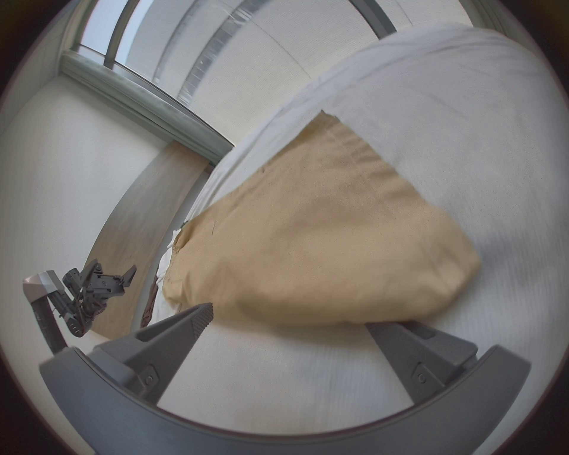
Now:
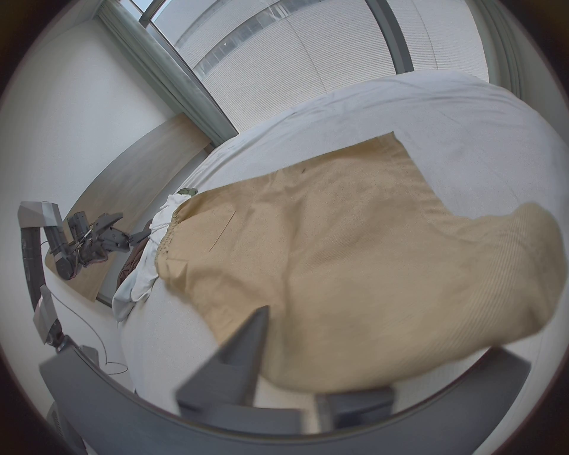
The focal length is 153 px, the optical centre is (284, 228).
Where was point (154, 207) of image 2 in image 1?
[166, 241]
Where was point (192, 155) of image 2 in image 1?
[193, 180]
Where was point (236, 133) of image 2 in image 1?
[232, 146]
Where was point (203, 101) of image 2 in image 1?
[190, 124]
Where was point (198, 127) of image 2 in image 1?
[193, 150]
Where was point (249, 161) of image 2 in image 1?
[242, 179]
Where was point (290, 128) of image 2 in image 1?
[280, 128]
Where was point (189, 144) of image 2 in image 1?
[188, 170]
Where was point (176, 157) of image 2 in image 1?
[178, 186]
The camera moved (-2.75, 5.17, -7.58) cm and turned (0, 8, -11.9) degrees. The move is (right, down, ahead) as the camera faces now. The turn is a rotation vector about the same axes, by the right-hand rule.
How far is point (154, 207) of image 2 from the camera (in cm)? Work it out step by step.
Same point in image 1: (166, 241)
Lens distortion: too large to triangulate
Depth ≈ 83.9 cm
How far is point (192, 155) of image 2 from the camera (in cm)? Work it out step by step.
Same point in image 1: (193, 180)
Lens distortion: too large to triangulate
Depth ≈ 107.1 cm
